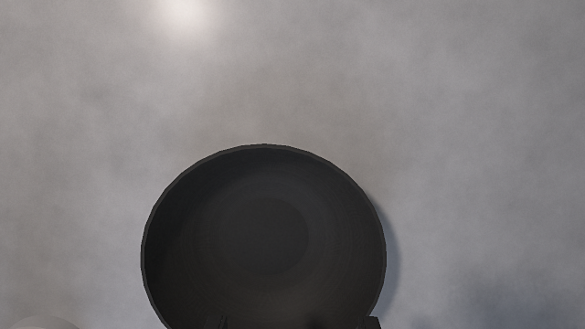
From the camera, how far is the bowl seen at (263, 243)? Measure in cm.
That's 31.1 centimeters.
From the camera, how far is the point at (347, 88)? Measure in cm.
That's 29.1 centimeters.
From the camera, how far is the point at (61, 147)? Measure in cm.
That's 29.2 centimeters.
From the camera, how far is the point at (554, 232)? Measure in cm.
That's 32.3 centimeters.
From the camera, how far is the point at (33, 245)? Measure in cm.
That's 30.8 centimeters.
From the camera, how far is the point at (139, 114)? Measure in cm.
That's 28.9 centimeters.
